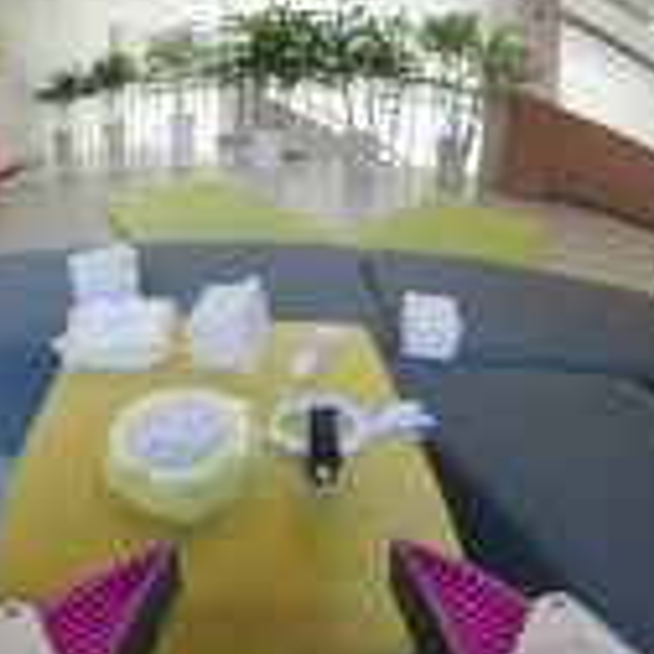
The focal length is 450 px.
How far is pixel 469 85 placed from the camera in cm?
398.8

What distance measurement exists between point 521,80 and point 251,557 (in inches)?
187.52

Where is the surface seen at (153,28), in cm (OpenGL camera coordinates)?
(-236.3, 451.1, -523.9)

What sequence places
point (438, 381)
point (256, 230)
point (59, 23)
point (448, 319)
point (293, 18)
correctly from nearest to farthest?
point (438, 381)
point (448, 319)
point (256, 230)
point (293, 18)
point (59, 23)

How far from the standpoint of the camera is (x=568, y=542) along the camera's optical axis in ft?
1.297

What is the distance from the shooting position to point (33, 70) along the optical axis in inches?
176.43

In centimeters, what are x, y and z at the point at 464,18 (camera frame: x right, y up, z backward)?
(142.5, 303.2, -347.5)

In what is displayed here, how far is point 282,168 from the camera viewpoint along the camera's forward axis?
4.272 metres

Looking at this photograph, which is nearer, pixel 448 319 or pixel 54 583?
pixel 54 583

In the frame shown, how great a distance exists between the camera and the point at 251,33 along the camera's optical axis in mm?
3251

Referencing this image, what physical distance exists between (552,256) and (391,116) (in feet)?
8.475

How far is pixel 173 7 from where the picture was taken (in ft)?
16.775

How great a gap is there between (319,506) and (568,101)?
23.733 ft

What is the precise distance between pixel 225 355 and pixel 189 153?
5.299m

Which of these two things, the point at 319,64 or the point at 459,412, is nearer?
the point at 459,412

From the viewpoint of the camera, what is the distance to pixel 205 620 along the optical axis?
28.5cm

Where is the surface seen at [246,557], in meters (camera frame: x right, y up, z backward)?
(-0.060, -0.179, -0.317)

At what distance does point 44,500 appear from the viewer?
33.2cm

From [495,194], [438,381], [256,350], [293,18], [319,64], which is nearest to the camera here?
[256,350]

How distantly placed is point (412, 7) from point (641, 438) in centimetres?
636.6

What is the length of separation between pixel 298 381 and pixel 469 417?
232 millimetres

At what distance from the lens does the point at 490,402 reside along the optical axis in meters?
0.600

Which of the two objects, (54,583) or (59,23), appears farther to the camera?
(59,23)
